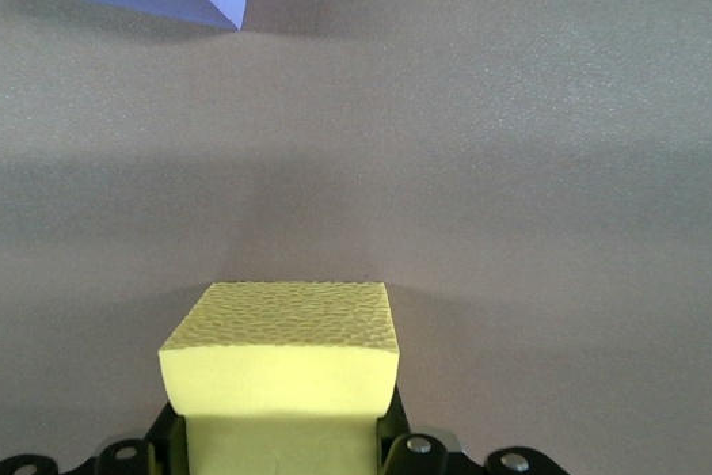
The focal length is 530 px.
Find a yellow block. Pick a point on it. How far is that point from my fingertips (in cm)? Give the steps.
Where the fingertips would meet: at (287, 399), depth ≈ 16.4 cm
Yellow block: at (281, 369), depth ≈ 12.4 cm
Forward = object depth - fingertip depth = 12.4 - 16.4 = -4.0 cm
Right of the fingertips ≈ 0.1 cm
Down from the fingertips ≈ -2.2 cm
Straight-line distance = √(forward² + right² + down²) = √((-4.0)² + 0.1² + (-2.2)²) = 4.6 cm
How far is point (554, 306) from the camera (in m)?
0.182
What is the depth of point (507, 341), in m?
0.185
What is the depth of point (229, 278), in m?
0.186
